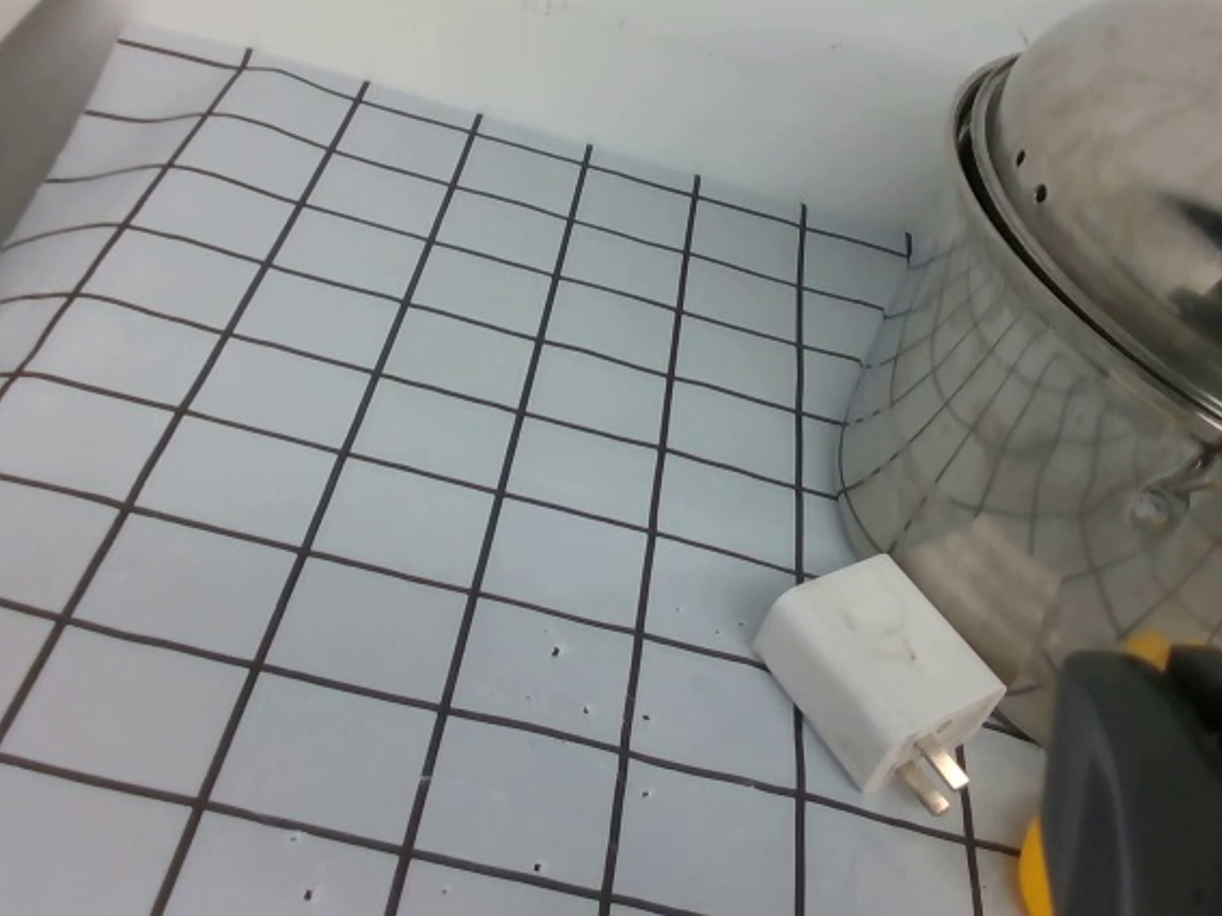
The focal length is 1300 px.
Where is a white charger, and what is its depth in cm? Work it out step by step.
Location: (880, 667)
Opposite edges: (822, 739), (951, 625)
Size in the image = sqrt((951 - 822)^2 + (739 - 625)^2) = 172 px
Physical size ≈ 5.6 cm
Distance from the camera = focal length * physical size / size in the image = 1300 * 5.6 / 172 = 42.3 cm
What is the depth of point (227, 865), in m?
0.337
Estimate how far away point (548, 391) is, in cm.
51.2
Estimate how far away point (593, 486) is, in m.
0.478
